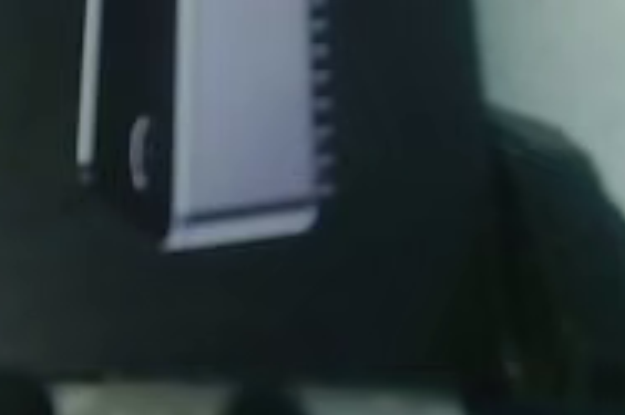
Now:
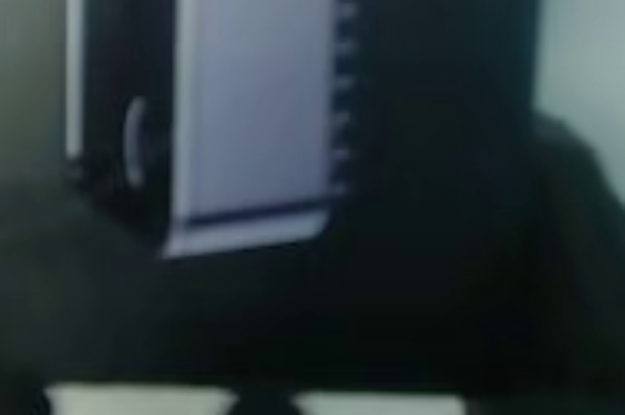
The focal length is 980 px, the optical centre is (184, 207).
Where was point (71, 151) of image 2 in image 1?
moved
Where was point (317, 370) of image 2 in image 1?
moved
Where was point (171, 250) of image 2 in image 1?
moved
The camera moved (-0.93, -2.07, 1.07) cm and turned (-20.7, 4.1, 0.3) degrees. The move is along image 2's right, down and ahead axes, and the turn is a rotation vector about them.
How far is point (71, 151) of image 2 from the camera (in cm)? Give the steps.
Match in image 1: it moved, so can't triangulate
Depth ~ 9.2 cm
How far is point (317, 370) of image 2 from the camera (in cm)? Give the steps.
Match in image 1: it moved, so can't triangulate
Depth ~ 9.2 cm
